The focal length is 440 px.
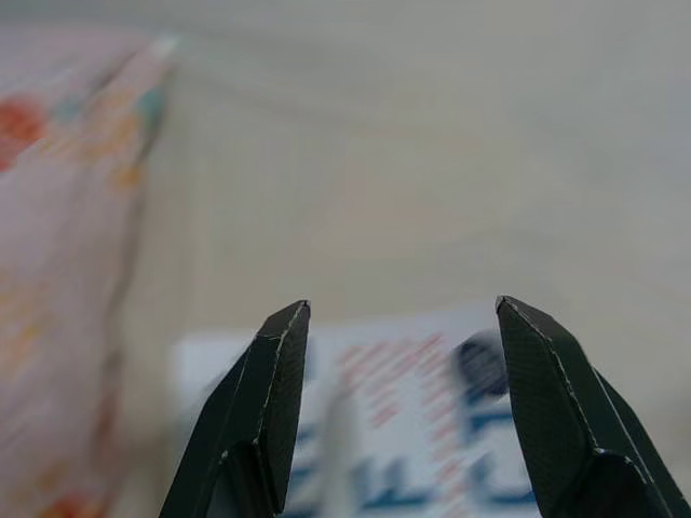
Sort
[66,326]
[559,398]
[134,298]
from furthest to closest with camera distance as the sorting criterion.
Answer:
[134,298] → [66,326] → [559,398]

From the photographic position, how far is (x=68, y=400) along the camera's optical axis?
0.745 feet

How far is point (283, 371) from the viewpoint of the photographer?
0.283ft

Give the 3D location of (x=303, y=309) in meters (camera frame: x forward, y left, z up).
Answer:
(0.109, 0.012, -0.012)

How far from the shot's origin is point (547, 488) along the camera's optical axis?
0.079m

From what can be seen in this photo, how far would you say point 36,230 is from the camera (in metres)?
0.248

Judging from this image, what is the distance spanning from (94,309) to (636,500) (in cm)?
29.6

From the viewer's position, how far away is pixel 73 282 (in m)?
0.260

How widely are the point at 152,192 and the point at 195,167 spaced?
44 millimetres

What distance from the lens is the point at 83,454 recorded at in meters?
0.231

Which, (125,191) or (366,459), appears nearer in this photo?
(366,459)

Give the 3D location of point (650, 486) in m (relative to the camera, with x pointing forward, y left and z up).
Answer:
(0.061, -0.042, -0.031)

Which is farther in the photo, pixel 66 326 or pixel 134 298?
pixel 134 298

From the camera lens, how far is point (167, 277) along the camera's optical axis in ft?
1.087

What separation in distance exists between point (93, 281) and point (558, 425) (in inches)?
11.34

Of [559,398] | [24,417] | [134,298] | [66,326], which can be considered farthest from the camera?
[134,298]

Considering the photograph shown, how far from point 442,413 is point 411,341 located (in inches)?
1.59

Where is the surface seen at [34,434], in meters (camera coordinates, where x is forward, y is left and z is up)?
(0.202, 0.147, -0.080)

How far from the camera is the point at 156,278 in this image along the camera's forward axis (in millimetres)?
331

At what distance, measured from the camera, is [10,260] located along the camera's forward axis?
0.742 feet

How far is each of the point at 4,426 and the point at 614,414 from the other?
23.3 cm

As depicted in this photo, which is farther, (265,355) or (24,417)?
(24,417)

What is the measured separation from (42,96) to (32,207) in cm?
9.9
